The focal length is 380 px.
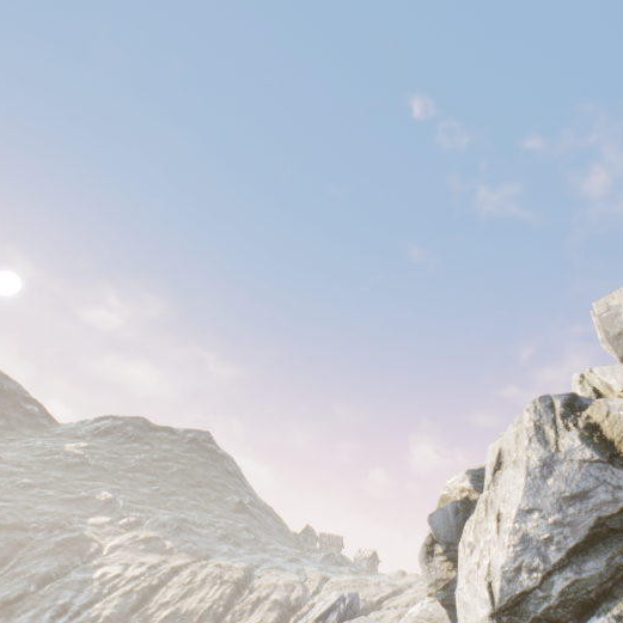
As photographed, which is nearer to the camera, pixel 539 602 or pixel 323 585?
pixel 539 602

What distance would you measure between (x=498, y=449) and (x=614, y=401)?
801cm

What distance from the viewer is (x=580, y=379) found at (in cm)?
2152

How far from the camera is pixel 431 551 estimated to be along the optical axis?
87.0ft

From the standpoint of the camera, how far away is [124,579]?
4628 cm

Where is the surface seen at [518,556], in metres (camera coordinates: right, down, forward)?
(8.57, 10.19, 15.66)

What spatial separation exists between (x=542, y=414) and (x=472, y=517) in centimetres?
829

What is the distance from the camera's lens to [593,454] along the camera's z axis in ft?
52.3

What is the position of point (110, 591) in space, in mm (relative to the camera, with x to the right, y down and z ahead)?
(-23005, 32178, 43351)

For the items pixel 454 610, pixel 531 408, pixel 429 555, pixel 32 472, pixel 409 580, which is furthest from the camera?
pixel 32 472

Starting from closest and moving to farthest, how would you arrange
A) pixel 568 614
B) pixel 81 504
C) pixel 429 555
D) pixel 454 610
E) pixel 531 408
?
pixel 568 614 → pixel 531 408 → pixel 454 610 → pixel 429 555 → pixel 81 504

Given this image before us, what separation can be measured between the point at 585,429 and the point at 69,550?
60.6 m

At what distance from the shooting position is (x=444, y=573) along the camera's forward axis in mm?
25100

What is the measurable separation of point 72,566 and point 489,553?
172 feet

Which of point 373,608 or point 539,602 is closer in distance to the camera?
point 539,602

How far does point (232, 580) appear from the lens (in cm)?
4928

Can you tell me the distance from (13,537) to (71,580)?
12471 millimetres

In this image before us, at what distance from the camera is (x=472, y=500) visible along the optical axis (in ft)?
78.4

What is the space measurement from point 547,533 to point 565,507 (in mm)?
1303

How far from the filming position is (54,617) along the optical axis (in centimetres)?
3701

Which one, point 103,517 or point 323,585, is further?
point 103,517

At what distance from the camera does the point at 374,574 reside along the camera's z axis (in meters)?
68.8

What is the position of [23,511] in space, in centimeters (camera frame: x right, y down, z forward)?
(-4315, 3007, 5690)
